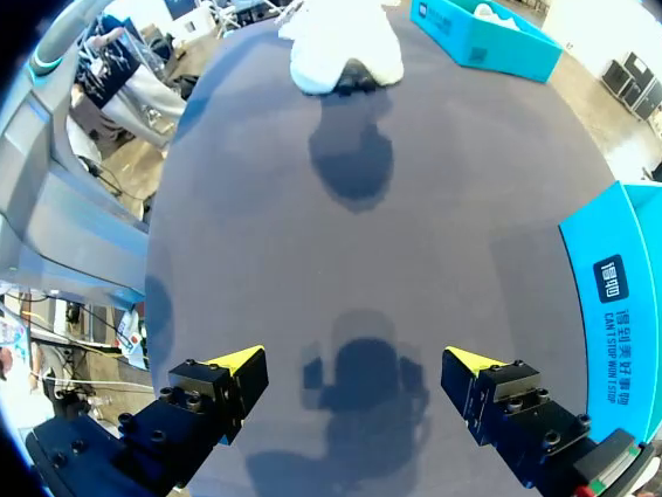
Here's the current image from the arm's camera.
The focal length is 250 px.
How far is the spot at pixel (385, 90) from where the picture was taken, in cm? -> 36.6cm
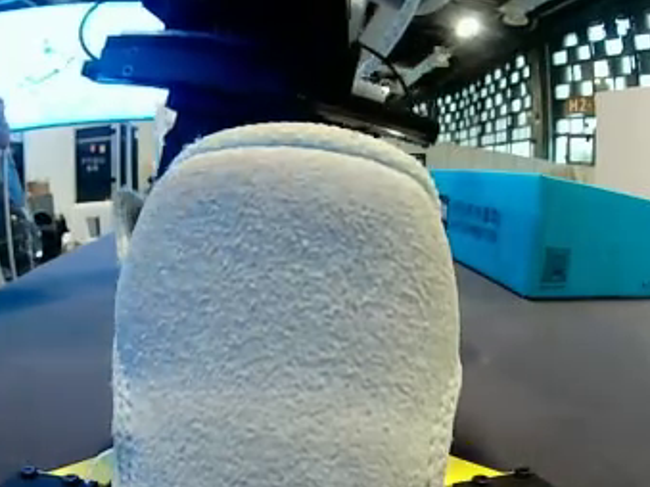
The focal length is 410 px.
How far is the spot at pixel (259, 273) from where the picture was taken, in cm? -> 6.3cm
